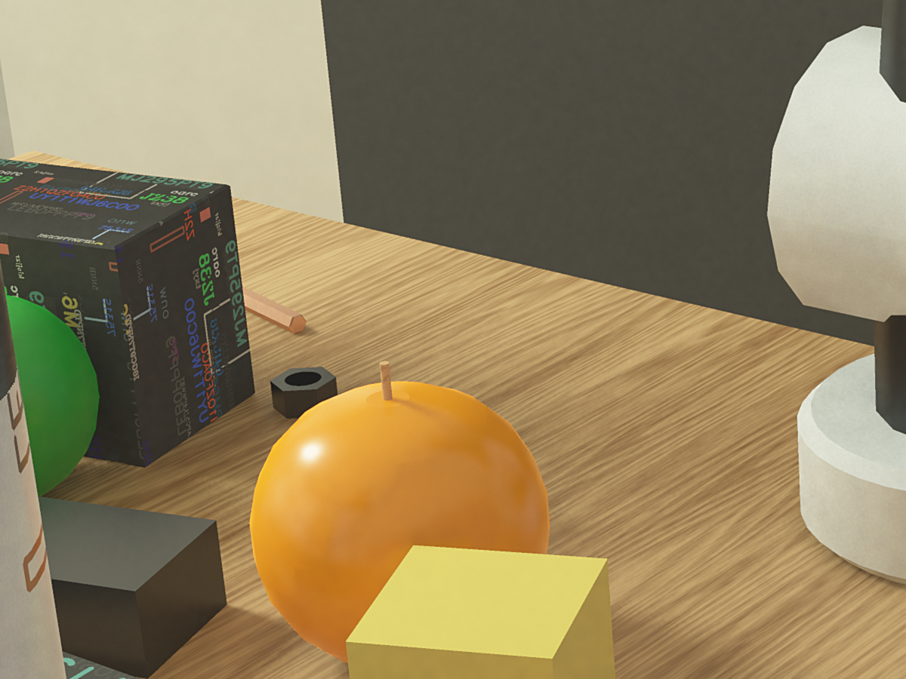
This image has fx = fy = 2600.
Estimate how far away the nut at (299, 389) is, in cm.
84.0
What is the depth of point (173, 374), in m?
0.84
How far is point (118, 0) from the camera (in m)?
3.15
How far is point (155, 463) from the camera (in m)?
0.84
